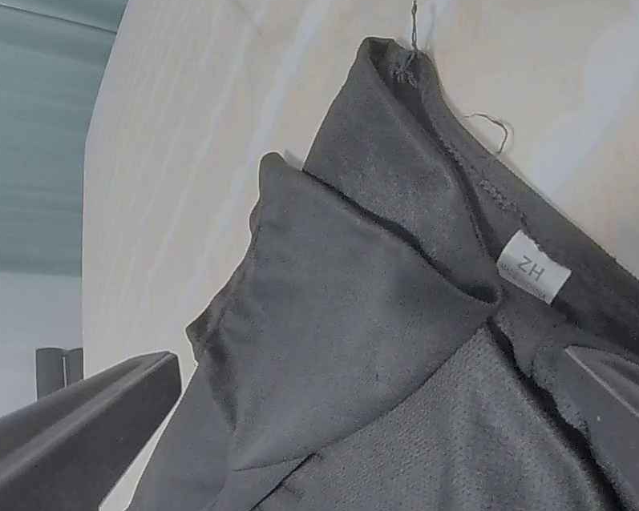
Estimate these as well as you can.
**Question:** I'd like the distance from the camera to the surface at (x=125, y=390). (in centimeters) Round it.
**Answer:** About 8 centimeters.

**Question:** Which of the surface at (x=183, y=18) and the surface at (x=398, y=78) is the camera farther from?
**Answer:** The surface at (x=183, y=18).

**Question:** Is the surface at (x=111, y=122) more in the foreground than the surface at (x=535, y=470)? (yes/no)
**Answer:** No.

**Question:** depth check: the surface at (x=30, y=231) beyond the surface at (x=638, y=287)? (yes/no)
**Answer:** Yes.

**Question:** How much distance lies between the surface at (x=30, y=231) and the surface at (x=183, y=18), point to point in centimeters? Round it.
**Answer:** About 217 centimeters.

